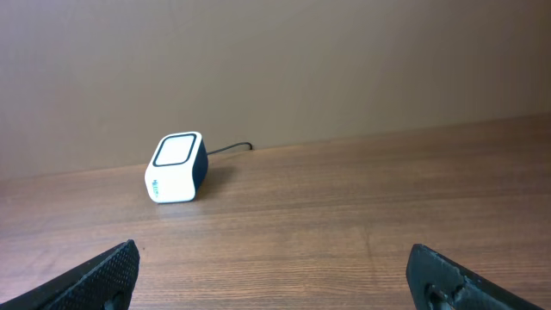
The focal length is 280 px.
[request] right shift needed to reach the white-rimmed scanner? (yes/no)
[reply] no
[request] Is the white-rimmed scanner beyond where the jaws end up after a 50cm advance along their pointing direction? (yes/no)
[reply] no
